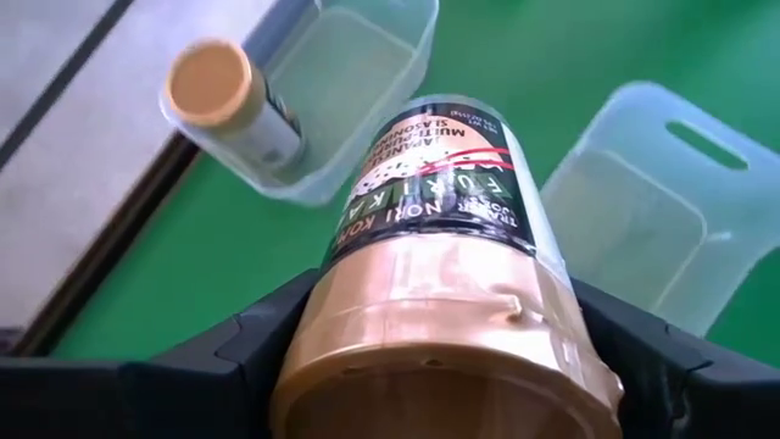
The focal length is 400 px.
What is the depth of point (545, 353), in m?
0.062
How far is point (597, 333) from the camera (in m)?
0.080
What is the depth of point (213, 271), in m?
0.345
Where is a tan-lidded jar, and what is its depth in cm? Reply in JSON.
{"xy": [221, 98], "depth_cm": 24.7}
